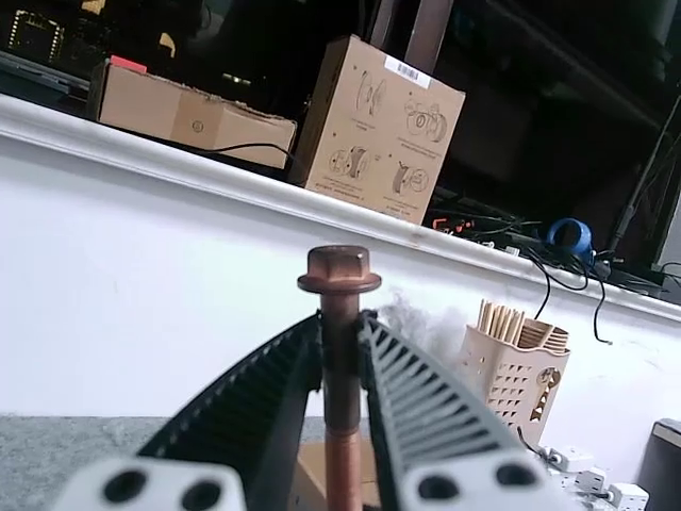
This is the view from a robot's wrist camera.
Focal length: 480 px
Input: Is the gap between the camera and the copper-coloured flanged metal bolt at pixel (338, 373) smaller than 23 centimeters?
Output: yes
Input: Assess if pixel (42, 412) is at a larger distance from the camera than pixel (550, 139).
Output: no
Input: what is distance of pixel (444, 322) to the camera
Report lengths in centimeters. A rough figure will do. Reply in plain English.
Output: Somewhere near 68 centimeters.
Input: For this image, is the camera closer to pixel (524, 177) or not, when compared with pixel (109, 257)?
Output: no
Input: How much farther from the viewer is pixel (83, 272) than pixel (165, 450) (centimeters)? A rough figure will do. Reply in plain English.
Output: Estimated 34 centimeters.
